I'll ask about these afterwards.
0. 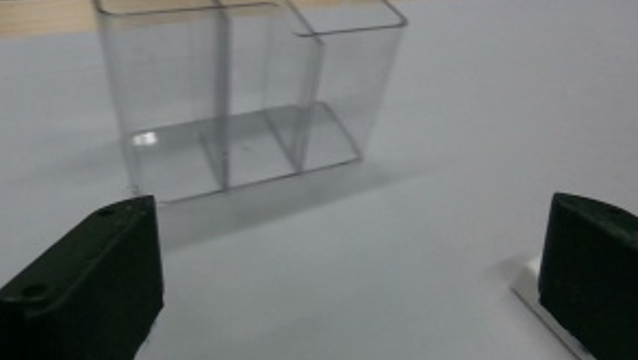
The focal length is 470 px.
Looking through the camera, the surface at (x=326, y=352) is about 18.7 cm away.
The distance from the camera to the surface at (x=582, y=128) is 33.1 cm.
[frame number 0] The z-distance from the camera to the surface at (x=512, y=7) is 46.4 cm.
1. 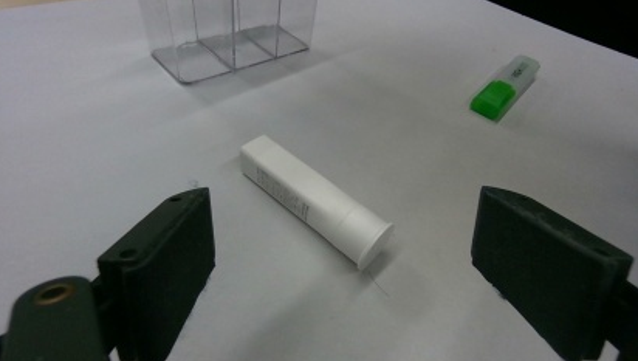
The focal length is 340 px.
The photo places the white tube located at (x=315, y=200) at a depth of 16.1 cm.
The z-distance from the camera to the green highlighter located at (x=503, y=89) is 28.0 cm.
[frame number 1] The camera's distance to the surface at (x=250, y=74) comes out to 26.7 cm.
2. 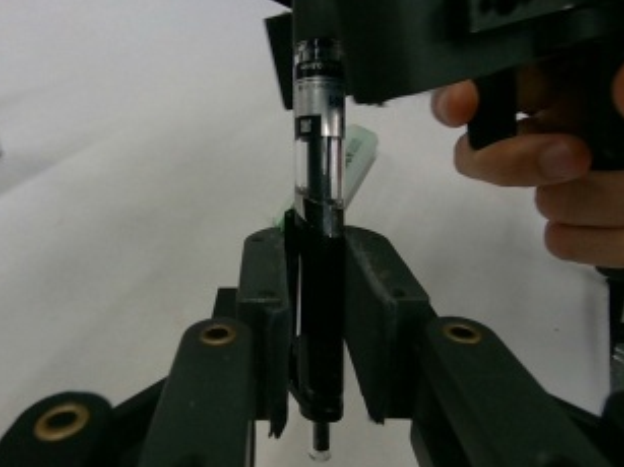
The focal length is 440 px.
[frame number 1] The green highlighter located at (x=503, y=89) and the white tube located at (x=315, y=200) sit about 21.5 cm from each other.
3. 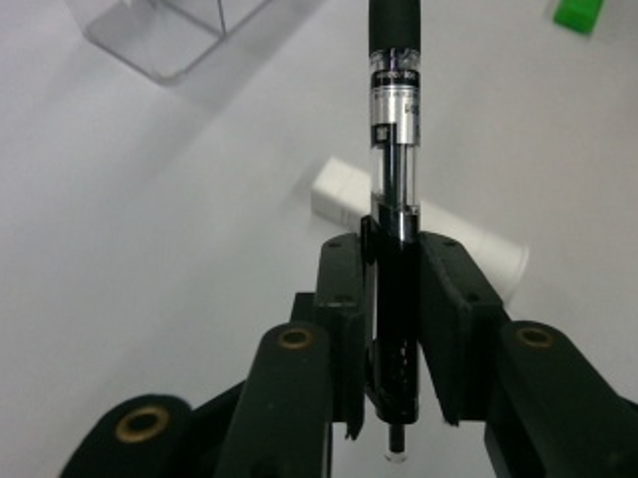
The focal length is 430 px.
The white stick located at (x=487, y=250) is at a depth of 16.1 cm.
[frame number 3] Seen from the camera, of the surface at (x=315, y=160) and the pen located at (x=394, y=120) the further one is the surface at (x=315, y=160).
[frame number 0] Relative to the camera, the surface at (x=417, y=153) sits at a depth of 28.4 cm.
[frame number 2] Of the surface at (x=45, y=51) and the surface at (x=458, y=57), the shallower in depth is the surface at (x=458, y=57).
